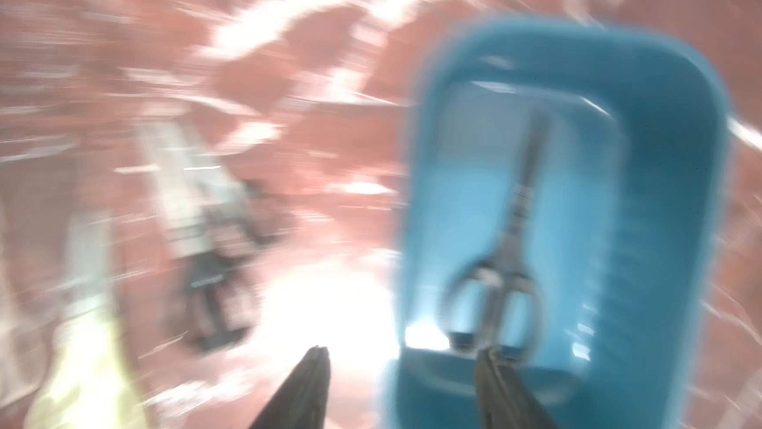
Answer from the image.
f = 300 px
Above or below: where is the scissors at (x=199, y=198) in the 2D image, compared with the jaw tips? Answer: above
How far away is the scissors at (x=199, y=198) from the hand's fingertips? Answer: 214 mm
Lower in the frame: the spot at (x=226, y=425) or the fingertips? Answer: the spot at (x=226, y=425)
